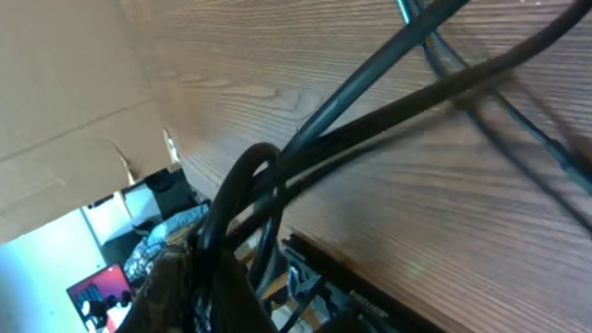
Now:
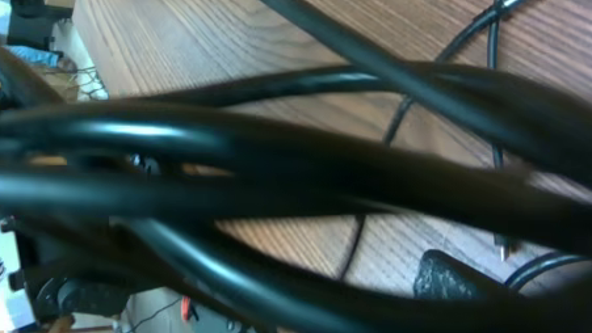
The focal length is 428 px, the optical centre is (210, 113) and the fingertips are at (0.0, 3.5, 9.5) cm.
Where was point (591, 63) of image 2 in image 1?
[527, 11]
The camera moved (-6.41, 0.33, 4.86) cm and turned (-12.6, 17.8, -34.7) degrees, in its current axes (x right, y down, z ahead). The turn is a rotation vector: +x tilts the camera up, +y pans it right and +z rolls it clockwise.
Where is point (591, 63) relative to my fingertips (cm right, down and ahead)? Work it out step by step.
In image 1: (527, 11)
Lens distortion: small
With the camera's turn undone = (527, 11) rotated by (12.6, -17.8, 34.7) degrees = (392, 78)
Disparity in x = 392 − 591 = -199 px
Pixels from centre = 392 − 210 = 182 px
Depth = (focal length × move right − pixels from centre × move ahead) / disparity = (428 × (-6.41) − 182 × 4.86) / (-199) = (-2743.48 − 884.52) / (-199) = -3628 / (-199) = 18.2 cm
Right of the camera ≈ 16.4 cm
Down from the camera ≈ -2.1 cm
Offset = (right, down, depth) − fingertips = (16.4, -2.1, 18.2) − (0.0, 3.5, 9.5) = (16.4, -5.6, 8.7) cm
Would closing now pinch that exact spot? no
